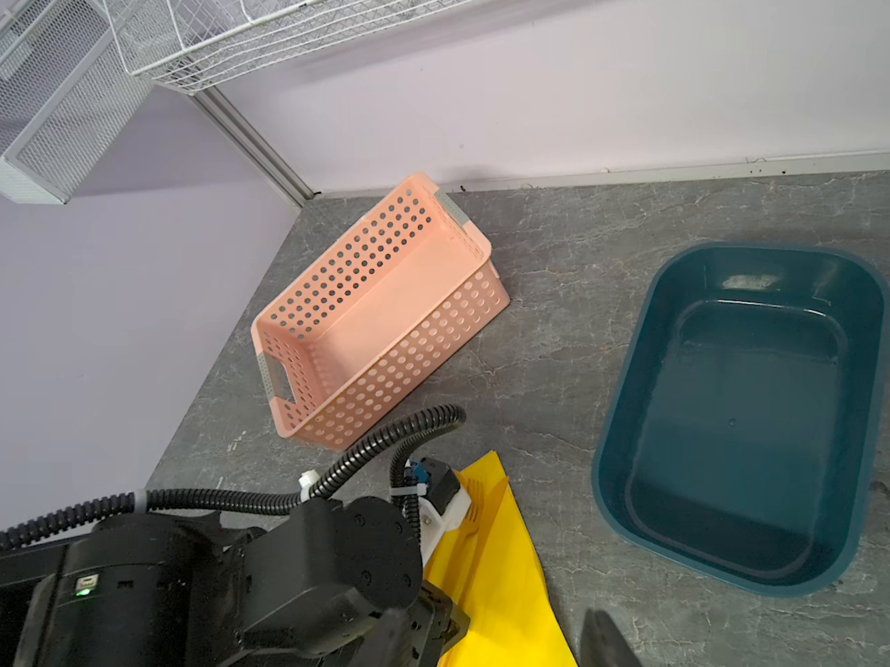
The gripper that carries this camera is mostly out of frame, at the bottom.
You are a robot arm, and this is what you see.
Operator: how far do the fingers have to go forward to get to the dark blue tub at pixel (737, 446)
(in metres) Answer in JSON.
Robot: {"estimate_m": 0.244}
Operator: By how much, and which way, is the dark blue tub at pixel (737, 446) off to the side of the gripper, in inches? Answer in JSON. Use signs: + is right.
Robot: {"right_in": 8.0}
